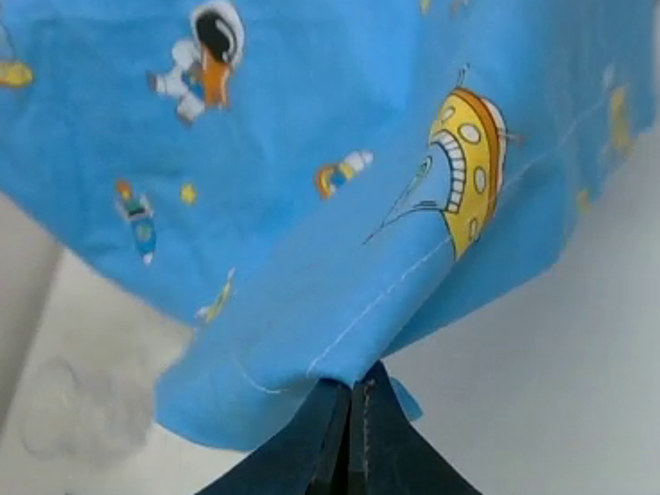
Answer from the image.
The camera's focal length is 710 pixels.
What's the camera's distance to the surface at column 483, row 413? No need to be exact. around 47 cm
Of the surface at column 571, row 370 and the surface at column 521, row 33, which one is farther from the camera? the surface at column 571, row 370
Estimate, in the real 3D scene, the distance from the surface at column 521, row 33 to the surface at column 86, row 52. No need to be exact. around 27 cm
How far apart, point to point, are the surface at column 483, row 413 and the surface at column 115, row 173? No need to be exact. around 28 cm
What's the depth to the surface at column 589, row 400? No need to be exact. around 43 cm
How far away does the surface at column 86, row 52 sit from the point where this was shot? No need to be exact. around 40 cm
distance from camera to the surface at column 115, row 173? No need to be exact. around 43 cm
30 cm: is the surface at column 74, row 58 farther than that from the camera? yes
